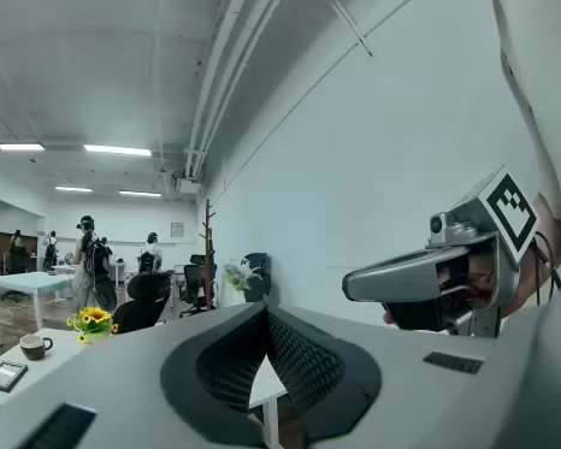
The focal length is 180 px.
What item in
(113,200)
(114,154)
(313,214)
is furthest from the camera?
(113,200)

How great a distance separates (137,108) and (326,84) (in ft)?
10.632

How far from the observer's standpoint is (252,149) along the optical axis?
1783 millimetres

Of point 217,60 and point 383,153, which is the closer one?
point 383,153

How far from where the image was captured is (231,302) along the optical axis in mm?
2408

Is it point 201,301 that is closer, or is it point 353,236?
point 353,236

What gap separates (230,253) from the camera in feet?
7.839

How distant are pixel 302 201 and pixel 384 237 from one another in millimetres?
554

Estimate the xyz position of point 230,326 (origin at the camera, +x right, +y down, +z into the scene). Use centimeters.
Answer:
(-2.2, 4.8, 7.6)

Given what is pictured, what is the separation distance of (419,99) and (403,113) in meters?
0.082

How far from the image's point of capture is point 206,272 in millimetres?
1718

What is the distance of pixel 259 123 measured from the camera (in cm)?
163.6

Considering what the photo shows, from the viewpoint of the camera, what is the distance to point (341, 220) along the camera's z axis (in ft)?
2.789

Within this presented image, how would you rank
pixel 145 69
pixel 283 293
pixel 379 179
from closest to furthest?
pixel 379 179, pixel 283 293, pixel 145 69

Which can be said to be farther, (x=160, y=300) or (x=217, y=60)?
(x=217, y=60)

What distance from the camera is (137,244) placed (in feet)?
16.168

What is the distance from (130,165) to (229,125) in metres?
3.513

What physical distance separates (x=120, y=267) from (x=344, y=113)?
22.300 feet

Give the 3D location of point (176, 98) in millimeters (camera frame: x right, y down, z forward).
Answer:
(-1666, -2030, 2245)

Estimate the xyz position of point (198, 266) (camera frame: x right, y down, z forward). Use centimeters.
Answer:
(-126.2, 66.8, 261.3)

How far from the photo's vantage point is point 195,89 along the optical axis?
2187 mm

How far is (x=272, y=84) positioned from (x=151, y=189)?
18.013 feet

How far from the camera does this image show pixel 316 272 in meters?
0.991
